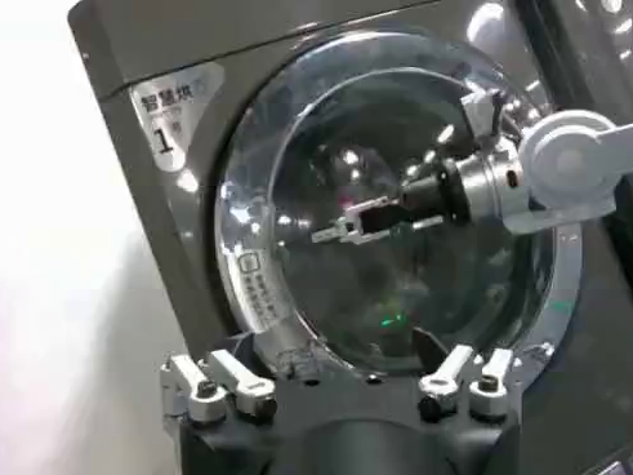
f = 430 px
[request] Would you say the surface at (114, 72) lies more than 20 cm from where the camera is?
Options: Yes | No
[reply] Yes
[request] depth of the surface at (533, 18) relative to the surface at (286, 140), how much more
Options: 16.4 cm | 8.8 cm | 4.7 cm | 30.7 cm
[reply] 16.4 cm
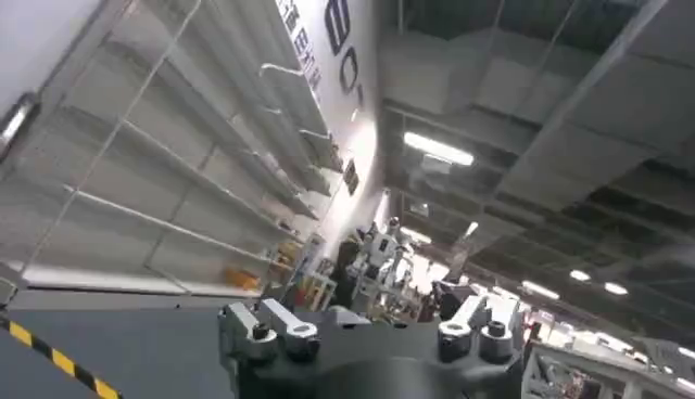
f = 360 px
[request] Would you say the surface at (572, 31) lies more than 160 cm from where the camera is?
Options: No | Yes
[reply] Yes
[request] depth of the surface at (288, 213) relative to the surface at (245, 166), how much more
Options: 974.9 cm | 257.7 cm | 132.5 cm | 501.2 cm
[reply] 132.5 cm
